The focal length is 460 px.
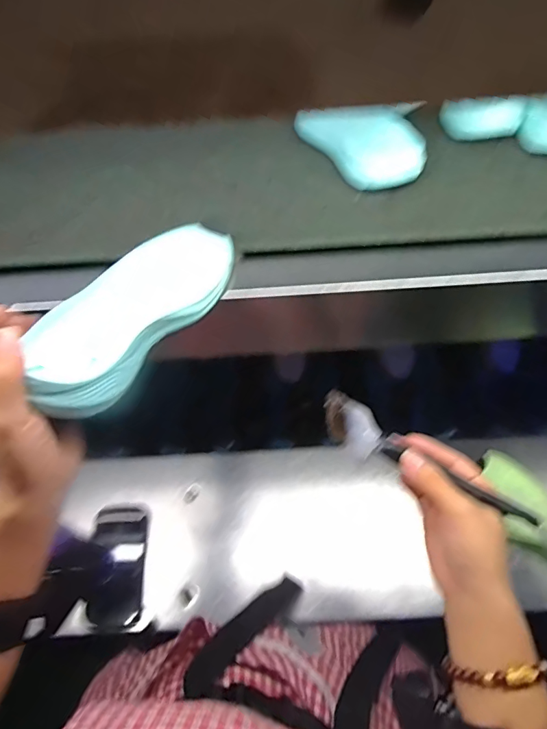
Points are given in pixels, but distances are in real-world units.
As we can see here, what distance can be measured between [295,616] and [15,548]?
1.552ft

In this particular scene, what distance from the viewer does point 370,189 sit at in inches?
17.96

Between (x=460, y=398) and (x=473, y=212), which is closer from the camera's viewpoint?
(x=473, y=212)

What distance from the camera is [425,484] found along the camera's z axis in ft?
1.160

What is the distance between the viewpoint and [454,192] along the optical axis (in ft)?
1.530

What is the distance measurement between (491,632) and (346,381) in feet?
1.825

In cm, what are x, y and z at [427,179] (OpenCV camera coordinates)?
(16.1, -19.5, 47.4)

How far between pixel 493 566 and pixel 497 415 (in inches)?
21.48

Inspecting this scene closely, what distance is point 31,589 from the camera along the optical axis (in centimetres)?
31.7

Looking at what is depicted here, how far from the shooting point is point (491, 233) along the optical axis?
1.445 feet

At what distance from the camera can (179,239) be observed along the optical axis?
402mm

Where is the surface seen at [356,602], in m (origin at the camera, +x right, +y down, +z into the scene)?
(0.114, 0.327, 0.663)

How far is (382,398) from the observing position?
86.2 cm

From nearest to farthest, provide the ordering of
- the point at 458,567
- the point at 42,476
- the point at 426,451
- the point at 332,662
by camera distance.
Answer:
1. the point at 42,476
2. the point at 458,567
3. the point at 426,451
4. the point at 332,662

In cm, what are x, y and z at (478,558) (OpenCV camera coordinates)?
(14.0, 13.2, 33.1)

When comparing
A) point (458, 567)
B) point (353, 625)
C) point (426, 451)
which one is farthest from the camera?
point (353, 625)

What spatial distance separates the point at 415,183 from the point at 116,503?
618 mm

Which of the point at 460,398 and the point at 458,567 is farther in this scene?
the point at 460,398

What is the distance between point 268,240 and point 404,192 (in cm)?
15.4

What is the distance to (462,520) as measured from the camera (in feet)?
1.108

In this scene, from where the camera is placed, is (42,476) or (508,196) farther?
(508,196)

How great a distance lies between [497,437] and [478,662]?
1.812 feet

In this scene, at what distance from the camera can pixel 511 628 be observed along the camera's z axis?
32.1 cm
